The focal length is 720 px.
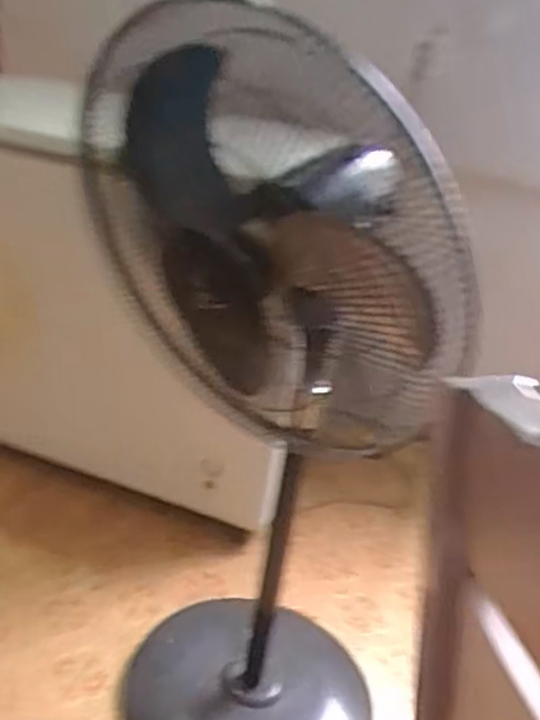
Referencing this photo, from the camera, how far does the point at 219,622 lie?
129.6cm

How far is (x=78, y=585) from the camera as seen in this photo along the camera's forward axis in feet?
4.45

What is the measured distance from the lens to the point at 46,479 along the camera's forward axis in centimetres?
163.6

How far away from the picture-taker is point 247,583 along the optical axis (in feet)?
4.58

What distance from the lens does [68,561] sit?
141.1cm

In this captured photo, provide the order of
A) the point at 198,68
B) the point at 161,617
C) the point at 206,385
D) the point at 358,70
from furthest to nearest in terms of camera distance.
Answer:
the point at 161,617
the point at 206,385
the point at 198,68
the point at 358,70

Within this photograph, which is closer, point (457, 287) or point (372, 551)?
point (457, 287)

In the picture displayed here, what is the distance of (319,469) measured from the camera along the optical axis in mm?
1769

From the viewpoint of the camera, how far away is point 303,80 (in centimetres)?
60.1

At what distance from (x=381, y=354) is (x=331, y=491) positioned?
100.6 cm

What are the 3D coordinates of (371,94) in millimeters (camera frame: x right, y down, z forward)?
(79, -206, 574)

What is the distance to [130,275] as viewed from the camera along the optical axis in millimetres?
902

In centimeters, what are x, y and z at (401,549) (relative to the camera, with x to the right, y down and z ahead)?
(29.3, 42.2, 159.4)

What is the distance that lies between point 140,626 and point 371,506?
64.6 centimetres

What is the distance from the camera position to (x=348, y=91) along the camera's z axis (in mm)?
580

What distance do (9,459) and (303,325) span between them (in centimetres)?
108.1

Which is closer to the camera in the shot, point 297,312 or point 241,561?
point 297,312

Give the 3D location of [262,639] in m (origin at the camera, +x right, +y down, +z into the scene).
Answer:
(-0.012, 0.488, 1.237)

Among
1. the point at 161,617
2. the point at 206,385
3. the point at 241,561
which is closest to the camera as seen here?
the point at 206,385

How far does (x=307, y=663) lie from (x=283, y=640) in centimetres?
6.0

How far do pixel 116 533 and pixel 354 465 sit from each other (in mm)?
594

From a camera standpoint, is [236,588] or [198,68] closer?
[198,68]

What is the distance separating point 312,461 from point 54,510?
628mm
